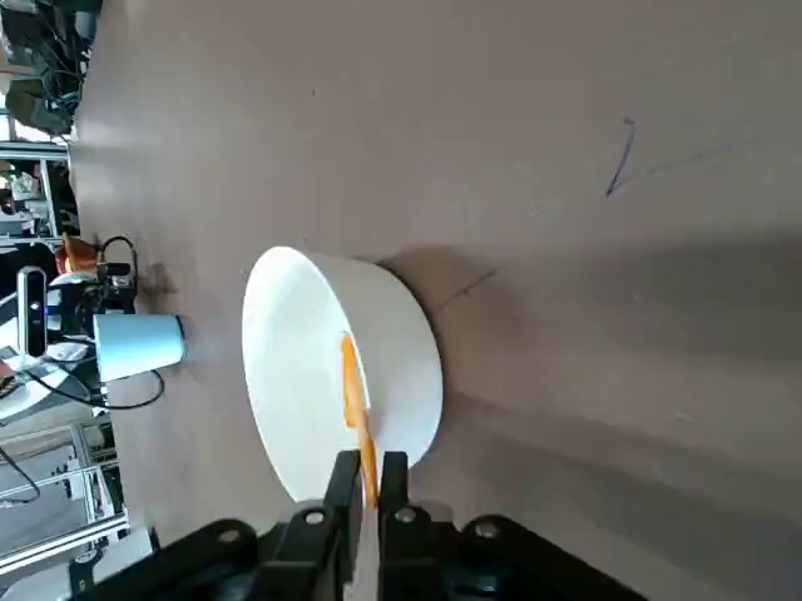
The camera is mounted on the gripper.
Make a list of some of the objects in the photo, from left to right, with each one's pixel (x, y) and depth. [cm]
light blue cup: [125, 344]; 51.3 cm
white bowl: [298, 307]; 24.4 cm

